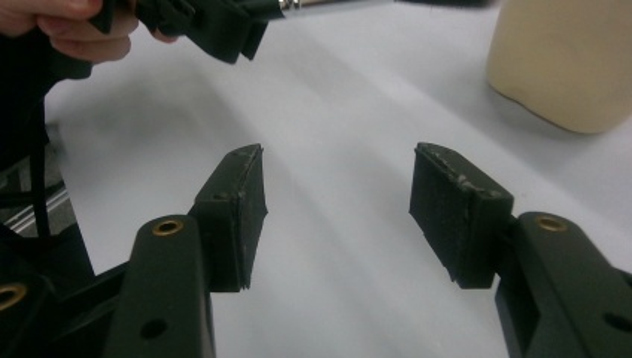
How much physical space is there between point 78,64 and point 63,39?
0.083 feet

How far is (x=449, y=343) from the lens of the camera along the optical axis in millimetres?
155

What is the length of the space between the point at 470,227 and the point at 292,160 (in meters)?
0.161

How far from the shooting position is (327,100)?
247 mm

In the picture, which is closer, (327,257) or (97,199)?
(327,257)

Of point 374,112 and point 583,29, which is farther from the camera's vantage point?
point 374,112

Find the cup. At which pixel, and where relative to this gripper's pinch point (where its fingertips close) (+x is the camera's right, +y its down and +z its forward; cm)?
(567,60), offset (11.6, -6.5, 4.7)

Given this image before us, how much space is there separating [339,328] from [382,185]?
0.285ft

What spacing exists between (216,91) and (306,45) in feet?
0.288

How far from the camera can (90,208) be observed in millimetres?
248

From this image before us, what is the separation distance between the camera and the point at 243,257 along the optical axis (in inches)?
3.07

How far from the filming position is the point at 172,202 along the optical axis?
233 millimetres

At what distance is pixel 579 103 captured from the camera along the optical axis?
0.558 ft

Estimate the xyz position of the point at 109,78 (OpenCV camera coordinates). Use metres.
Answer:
(-0.208, -0.101, 0.324)

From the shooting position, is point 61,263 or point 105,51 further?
point 61,263

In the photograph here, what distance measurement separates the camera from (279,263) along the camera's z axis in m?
0.193

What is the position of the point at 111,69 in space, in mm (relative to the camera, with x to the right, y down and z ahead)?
(-211, -113, 331)

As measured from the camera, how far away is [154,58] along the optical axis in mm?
323
